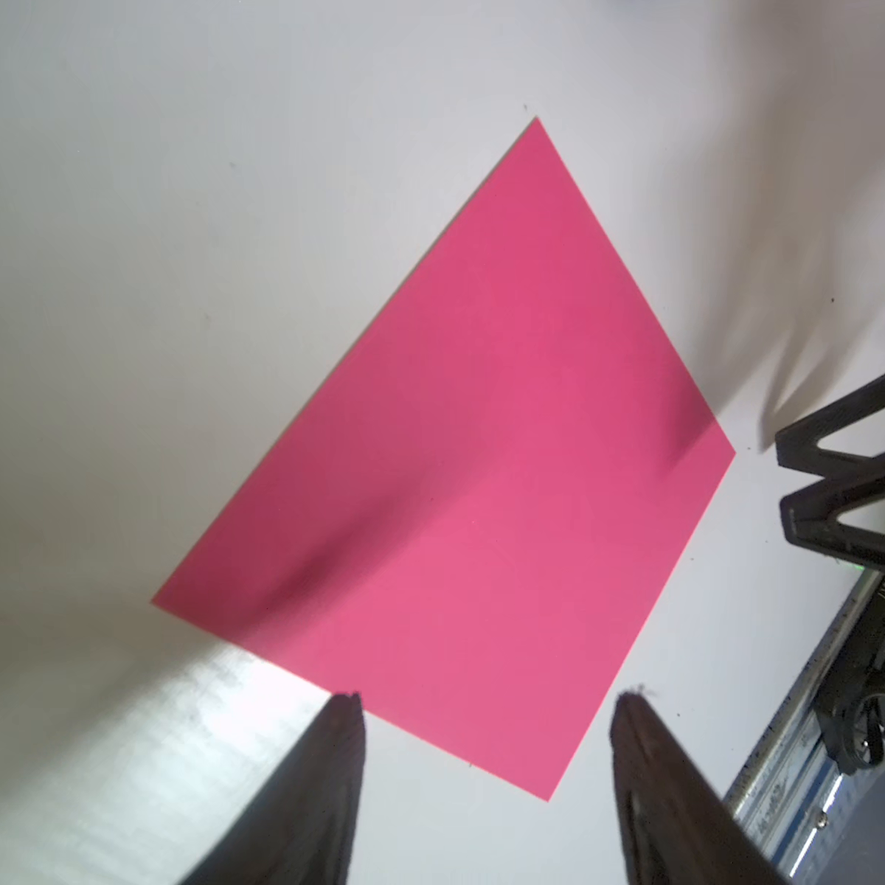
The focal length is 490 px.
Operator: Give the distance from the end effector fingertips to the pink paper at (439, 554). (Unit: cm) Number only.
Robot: 4.8
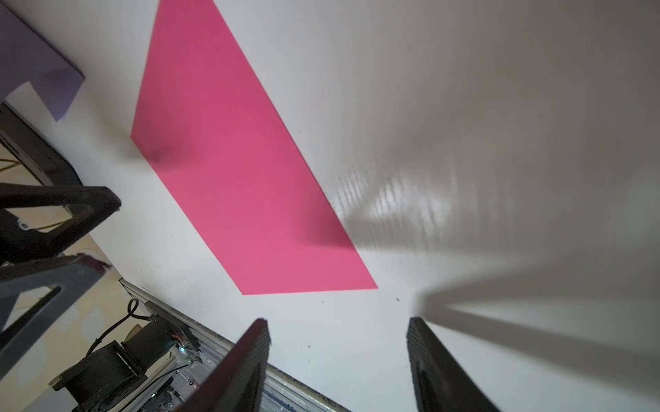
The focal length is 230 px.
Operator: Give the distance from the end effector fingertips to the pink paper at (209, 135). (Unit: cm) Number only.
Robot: 10.3
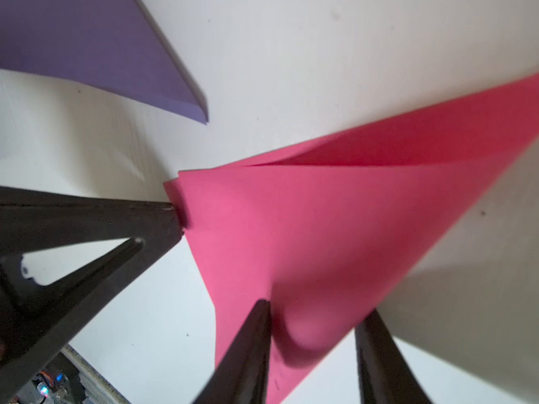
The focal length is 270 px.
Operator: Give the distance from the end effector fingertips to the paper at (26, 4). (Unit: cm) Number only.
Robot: 14.6
